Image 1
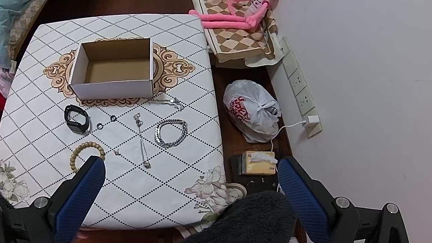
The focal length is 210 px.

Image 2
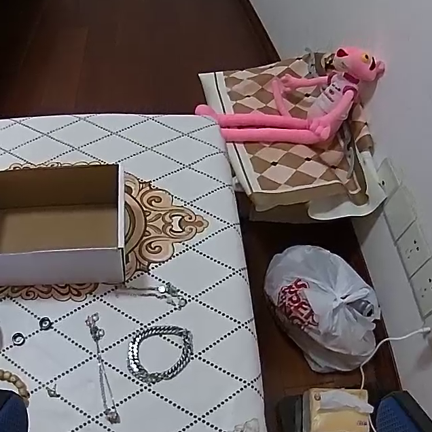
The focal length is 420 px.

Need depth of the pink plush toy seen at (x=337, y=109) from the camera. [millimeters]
~834mm
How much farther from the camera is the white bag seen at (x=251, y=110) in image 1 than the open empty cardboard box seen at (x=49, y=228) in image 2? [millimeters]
280mm
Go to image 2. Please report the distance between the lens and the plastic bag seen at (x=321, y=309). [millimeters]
~778mm
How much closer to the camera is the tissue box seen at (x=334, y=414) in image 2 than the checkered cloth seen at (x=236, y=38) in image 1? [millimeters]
134mm
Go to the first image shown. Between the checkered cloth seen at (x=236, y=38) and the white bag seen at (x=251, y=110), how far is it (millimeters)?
~345mm
